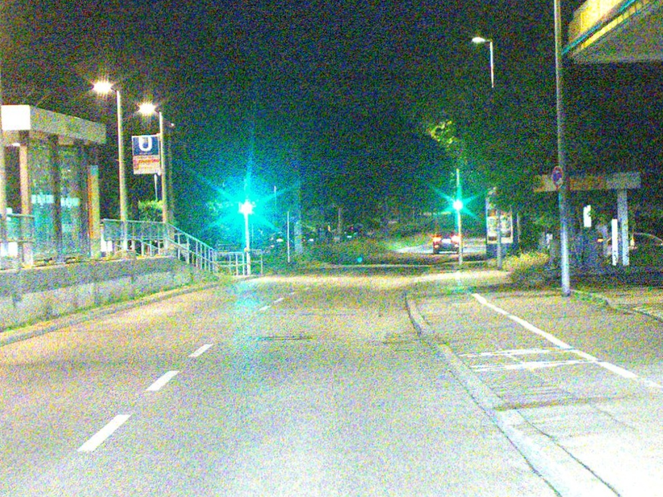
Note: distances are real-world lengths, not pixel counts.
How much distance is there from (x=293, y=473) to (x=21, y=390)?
9.08 metres

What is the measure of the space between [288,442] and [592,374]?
628 cm

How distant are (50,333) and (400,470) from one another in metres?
21.1

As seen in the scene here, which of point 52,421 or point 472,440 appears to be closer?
point 472,440

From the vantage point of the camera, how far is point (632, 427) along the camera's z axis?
621 inches

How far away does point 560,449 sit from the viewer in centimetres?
1438

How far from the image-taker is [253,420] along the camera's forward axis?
18.9 m

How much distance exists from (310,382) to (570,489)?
10.7 m

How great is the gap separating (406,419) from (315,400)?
2400 millimetres

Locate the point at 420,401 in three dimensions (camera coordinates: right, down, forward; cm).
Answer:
(80, 136, 2046)

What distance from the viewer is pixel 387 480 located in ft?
45.7

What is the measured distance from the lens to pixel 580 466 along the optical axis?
43.9 feet

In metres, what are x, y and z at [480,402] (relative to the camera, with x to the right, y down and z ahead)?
(1.32, 1.35, 20.18)

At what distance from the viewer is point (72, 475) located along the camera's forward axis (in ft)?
47.4

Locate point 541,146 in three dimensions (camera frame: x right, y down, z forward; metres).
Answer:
(5.67, -2.76, 61.67)

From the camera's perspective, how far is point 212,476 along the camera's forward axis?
1429 cm

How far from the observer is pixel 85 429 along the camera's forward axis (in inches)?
720

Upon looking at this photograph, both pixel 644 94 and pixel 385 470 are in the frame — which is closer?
pixel 385 470

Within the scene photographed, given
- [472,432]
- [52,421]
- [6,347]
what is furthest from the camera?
[6,347]

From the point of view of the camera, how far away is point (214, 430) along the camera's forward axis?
58.7 ft

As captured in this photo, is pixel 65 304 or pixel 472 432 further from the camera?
pixel 65 304

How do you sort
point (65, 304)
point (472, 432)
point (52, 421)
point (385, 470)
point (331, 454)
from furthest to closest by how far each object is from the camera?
1. point (65, 304)
2. point (52, 421)
3. point (472, 432)
4. point (331, 454)
5. point (385, 470)

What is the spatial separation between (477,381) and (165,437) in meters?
5.81
